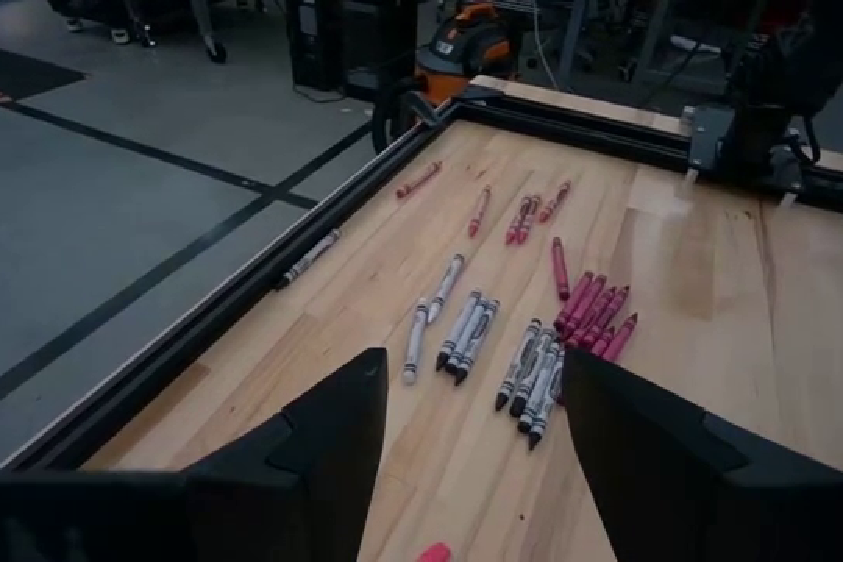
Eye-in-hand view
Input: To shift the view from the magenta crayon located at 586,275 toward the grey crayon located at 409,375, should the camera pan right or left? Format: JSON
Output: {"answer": "left"}
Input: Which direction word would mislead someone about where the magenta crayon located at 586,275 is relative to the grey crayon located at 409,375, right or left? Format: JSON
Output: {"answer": "left"}
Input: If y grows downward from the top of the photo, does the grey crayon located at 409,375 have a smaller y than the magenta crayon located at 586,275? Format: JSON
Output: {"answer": "no"}
